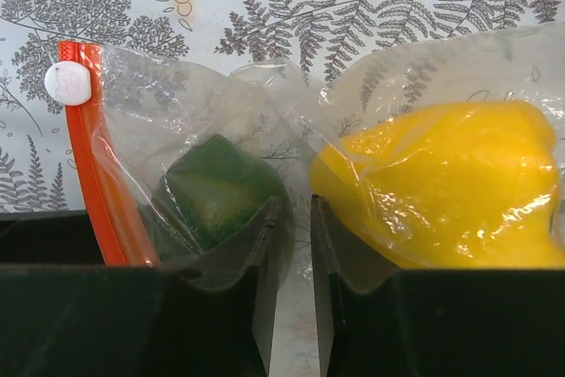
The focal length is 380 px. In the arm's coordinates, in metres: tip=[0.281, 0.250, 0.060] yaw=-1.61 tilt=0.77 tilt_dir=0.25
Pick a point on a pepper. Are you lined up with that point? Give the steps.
Pepper: pixel (445, 186)
Going straight down, the gripper lands at: (320, 182)
Offset right in the picture ≈ 0.055 m
Offset up in the picture ≈ 0.012 m
Picture right, in the arm's axes = (cos(yaw), sin(yaw)) = (cos(-1.61), sin(-1.61)) = (-0.039, -0.999)
Picture up, in the arm's axes = (-sin(yaw), cos(yaw)) = (0.999, -0.039)
Move = offset right × picture right + offset up × picture up = 0.055 × (-0.039, -0.999) + 0.012 × (0.999, -0.039) = (0.010, -0.055) m
Goal = tip + move = (0.281, 0.250) + (0.010, -0.055) = (0.291, 0.195) m
Length of the move = √(0.010² + (-0.055)²) = 0.056 m
Lined up (within 0.02 m)? 0.056 ≥ 0.02, so no
